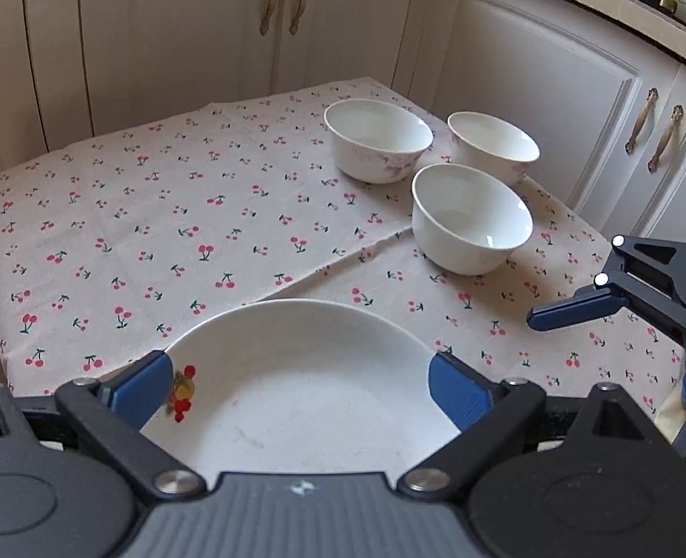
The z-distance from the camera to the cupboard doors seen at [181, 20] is 57.3cm.
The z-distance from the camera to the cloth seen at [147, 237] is 31.7cm.
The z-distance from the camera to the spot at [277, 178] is 39.7cm.
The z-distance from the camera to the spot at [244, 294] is 30.0cm.
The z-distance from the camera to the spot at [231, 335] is 22.7cm.
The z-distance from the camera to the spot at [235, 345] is 22.9cm.
